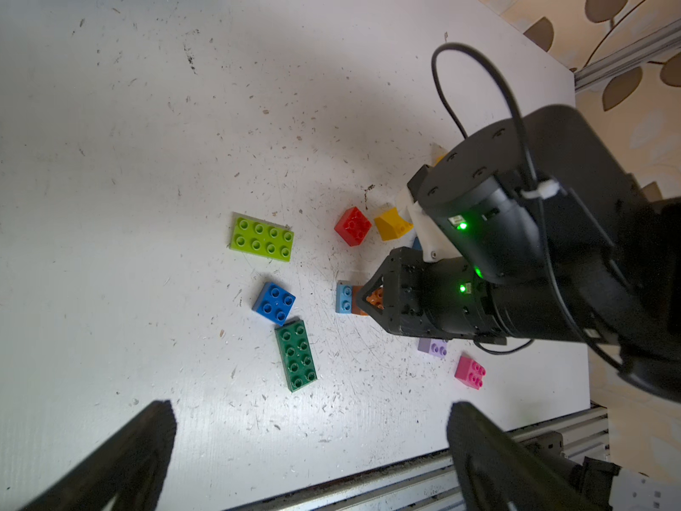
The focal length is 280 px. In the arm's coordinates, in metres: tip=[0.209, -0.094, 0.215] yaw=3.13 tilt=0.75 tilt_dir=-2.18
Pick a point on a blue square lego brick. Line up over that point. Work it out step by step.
Blue square lego brick: at (274, 302)
Going straight down, the gripper lands at: (213, 338)
Gap right in the picture ~ 0.054 m
Gap up in the picture ~ 0.032 m
Picture right, in the arm's axes = (cos(yaw), sin(yaw)) = (cos(3.13), sin(3.13)) = (-1.000, 0.012)
Picture up, in the arm's axes = (-sin(yaw), cos(yaw)) = (-0.012, -1.000)
Move = gap right * picture right + gap up * picture up = 0.054 * (-1.000, 0.012) + 0.032 * (-0.012, -1.000) = (-0.054, -0.031) m
Target = tip + move = (0.209, -0.094) + (-0.054, -0.031) = (0.155, -0.125) m
Length of the move = sqrt((-0.054)**2 + (-0.031)**2) = 0.062 m
Lined up before the move (within 0.02 m)? 0.062 >= 0.02, so no
